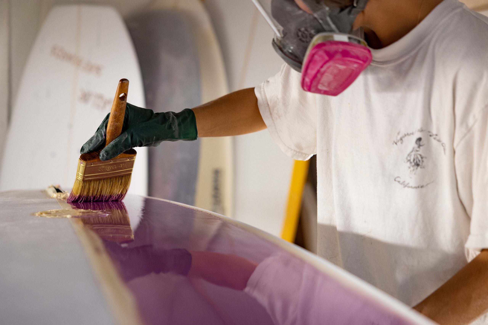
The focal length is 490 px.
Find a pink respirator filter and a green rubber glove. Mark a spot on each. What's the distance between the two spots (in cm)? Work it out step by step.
Pink respirator filter: pixel (334, 66), depth ≈ 65.0 cm
Green rubber glove: pixel (143, 131), depth ≈ 80.7 cm
Offset in the image plane ≈ 29.7 cm
Depth offset = 80.7 − 65.0 = 15.7 cm
Total distance = √(offset in the image plane² + depth offset²) = √(29.7² + 15.7²) = 33.6 cm
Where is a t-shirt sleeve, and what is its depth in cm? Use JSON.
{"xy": [289, 113], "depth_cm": 90.0}
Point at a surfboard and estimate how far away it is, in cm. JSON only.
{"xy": [169, 95], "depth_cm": 192.6}
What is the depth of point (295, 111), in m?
0.894
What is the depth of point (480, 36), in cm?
67.0
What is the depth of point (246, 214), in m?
1.889
